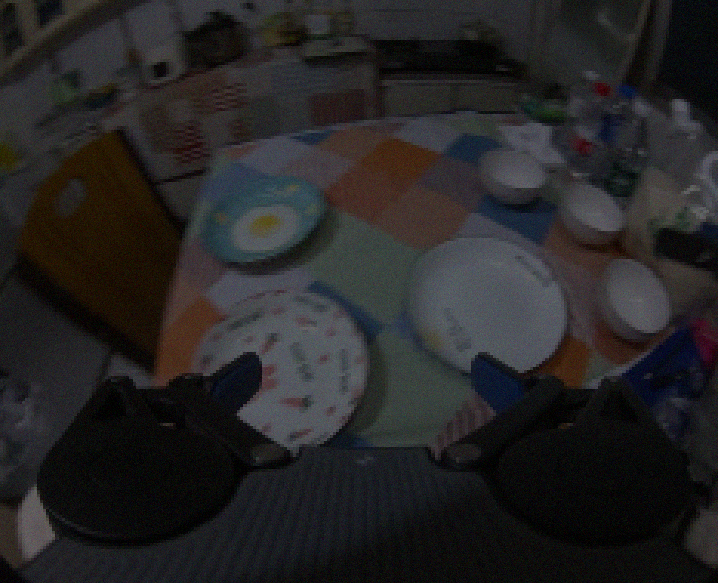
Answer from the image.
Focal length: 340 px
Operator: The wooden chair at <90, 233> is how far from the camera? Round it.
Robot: 0.47 metres
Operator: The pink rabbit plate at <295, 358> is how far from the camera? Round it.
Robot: 0.37 metres
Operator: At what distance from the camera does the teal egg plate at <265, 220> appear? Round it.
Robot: 0.52 metres
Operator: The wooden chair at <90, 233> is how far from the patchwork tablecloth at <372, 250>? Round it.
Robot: 0.52 metres
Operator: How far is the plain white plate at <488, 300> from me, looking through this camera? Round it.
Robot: 0.39 metres
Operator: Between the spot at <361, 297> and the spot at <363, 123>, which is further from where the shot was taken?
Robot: The spot at <363, 123>
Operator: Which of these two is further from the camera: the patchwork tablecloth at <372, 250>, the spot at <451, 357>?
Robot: The patchwork tablecloth at <372, 250>
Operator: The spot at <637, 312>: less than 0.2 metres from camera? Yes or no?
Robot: No
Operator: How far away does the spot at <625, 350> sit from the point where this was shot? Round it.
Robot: 0.33 metres
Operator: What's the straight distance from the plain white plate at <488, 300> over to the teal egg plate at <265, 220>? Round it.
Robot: 0.36 metres
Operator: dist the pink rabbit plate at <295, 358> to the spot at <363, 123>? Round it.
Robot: 0.56 metres
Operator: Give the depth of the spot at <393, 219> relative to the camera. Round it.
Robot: 0.51 metres
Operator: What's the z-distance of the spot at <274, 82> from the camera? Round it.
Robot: 1.18 metres
